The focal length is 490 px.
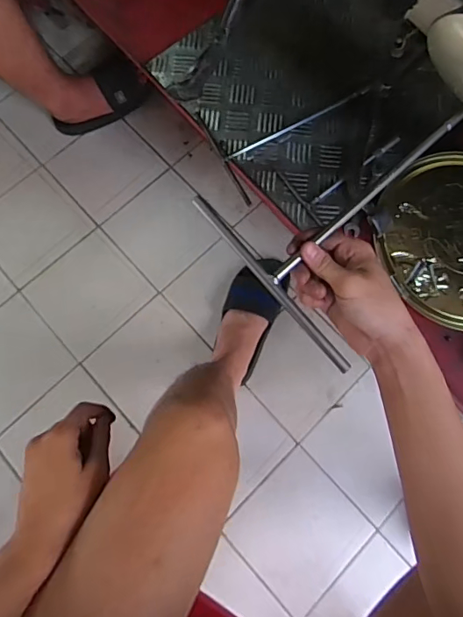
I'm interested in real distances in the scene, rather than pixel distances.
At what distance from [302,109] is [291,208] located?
0.543 ft

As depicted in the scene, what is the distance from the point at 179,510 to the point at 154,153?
2.705 ft

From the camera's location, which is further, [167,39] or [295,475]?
[295,475]

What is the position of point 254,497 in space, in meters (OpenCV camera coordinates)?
(0.047, 0.330, 0.945)

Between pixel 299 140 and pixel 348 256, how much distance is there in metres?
0.34

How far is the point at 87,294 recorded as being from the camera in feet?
3.38

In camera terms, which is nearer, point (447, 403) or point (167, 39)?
point (447, 403)

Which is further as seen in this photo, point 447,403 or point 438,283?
point 438,283

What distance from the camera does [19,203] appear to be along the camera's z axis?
107.2cm

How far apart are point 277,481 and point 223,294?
0.35 meters

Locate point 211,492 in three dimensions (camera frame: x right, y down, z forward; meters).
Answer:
(-0.014, 0.154, 0.458)

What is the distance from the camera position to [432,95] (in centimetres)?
70.4

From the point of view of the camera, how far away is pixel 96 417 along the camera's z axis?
54.0 cm

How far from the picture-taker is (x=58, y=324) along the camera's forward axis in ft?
3.36

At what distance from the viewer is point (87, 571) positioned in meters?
0.43

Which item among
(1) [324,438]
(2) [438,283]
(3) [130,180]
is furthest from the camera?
(3) [130,180]

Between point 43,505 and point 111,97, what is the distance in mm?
833

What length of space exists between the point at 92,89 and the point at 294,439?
81.8cm

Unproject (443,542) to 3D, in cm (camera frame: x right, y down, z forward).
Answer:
(16.0, 17.2, 38.5)

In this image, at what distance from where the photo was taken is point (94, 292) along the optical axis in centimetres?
102.9

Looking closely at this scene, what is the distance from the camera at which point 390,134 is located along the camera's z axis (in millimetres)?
697

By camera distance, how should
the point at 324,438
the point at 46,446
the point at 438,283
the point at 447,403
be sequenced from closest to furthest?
the point at 447,403 < the point at 46,446 < the point at 438,283 < the point at 324,438

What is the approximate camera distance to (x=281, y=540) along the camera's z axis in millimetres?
930
